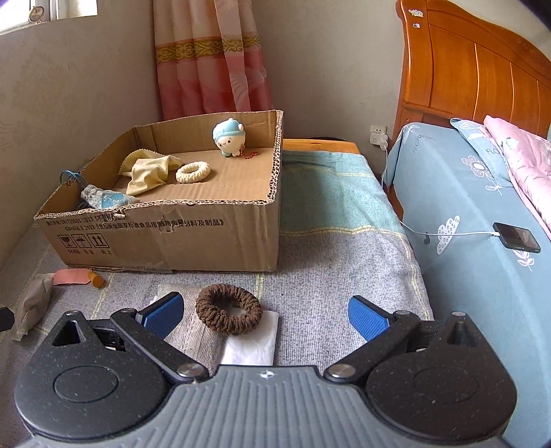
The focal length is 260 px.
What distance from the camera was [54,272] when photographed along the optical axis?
0.233 m

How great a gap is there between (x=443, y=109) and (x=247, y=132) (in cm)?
96.3

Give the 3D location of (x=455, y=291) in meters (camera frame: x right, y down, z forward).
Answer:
(0.473, 0.137, 0.506)

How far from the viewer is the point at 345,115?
3.571ft

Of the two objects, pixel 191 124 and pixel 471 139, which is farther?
pixel 471 139

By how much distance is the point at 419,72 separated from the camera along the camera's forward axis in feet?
2.399

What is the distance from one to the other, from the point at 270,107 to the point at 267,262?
0.899 m

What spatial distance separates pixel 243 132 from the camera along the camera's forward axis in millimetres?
348

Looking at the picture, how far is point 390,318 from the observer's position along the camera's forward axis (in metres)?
0.091

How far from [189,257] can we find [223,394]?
173 millimetres

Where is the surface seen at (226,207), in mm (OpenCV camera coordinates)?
(-28, -20, 173)

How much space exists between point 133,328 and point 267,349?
0.118 meters

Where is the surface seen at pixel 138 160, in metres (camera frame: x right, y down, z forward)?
(-0.191, -0.113, 0.336)

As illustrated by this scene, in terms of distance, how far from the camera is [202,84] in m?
0.688

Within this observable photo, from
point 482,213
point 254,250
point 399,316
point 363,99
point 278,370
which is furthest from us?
point 363,99

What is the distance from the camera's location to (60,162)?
0.378 m

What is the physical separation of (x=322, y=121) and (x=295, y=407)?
125.6 cm

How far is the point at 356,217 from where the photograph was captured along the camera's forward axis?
272 millimetres

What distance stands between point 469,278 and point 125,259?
65.8 centimetres

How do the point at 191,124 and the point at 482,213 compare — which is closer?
the point at 191,124

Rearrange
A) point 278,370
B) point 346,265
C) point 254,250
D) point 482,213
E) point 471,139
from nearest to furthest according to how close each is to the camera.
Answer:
point 278,370 < point 254,250 < point 346,265 < point 482,213 < point 471,139

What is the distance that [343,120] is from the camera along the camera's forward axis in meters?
1.107
